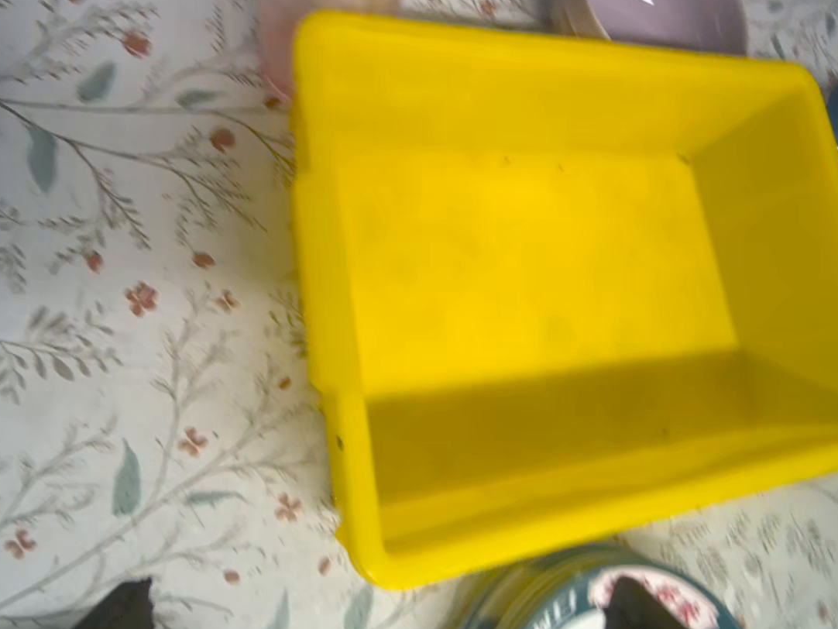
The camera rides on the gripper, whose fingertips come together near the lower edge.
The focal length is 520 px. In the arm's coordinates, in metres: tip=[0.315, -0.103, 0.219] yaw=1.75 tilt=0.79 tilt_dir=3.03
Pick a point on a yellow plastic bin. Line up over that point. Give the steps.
Yellow plastic bin: pixel (602, 338)
Where the gripper would land: (261, 521)
Error right in the picture ≈ 0.235 m
Error up in the picture ≈ 0.110 m
Picture right, in the arm's axes = (cos(yaw), sin(yaw)) = (cos(1.75), sin(1.75)) = (-0.178, 0.984)
Picture up, in the arm's axes = (-sin(yaw), cos(yaw)) = (-0.984, -0.178)
Move = error right × picture right + error up × picture up = 0.235 × (-0.178, 0.984) + 0.110 × (-0.984, -0.178) = (-0.150, 0.212) m
New position = tip + move = (0.315, -0.103) + (-0.150, 0.212) = (0.165, 0.109) m
Length of the move = √((-0.150)² + 0.212²) = 0.260 m
Lined up before the move (within 0.02 m)? 0.260 ≥ 0.02, so no
